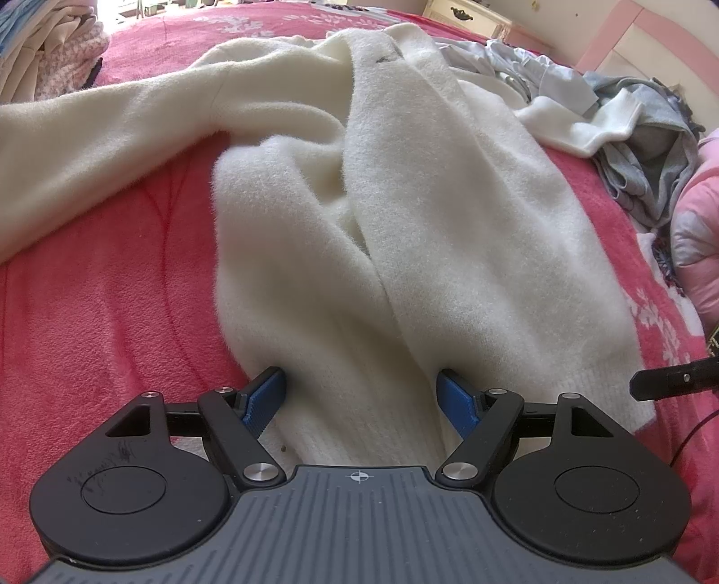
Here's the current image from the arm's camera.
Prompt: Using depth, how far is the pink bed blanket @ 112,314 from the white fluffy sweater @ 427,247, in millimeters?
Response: 166 millimeters

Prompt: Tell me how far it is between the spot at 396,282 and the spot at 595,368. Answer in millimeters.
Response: 134 millimeters

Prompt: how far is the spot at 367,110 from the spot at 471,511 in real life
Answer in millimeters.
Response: 201 millimeters

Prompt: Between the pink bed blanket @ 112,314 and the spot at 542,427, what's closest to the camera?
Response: The spot at 542,427

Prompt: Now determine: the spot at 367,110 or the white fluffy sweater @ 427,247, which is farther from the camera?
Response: The spot at 367,110

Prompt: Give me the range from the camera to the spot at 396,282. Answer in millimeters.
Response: 139 millimeters

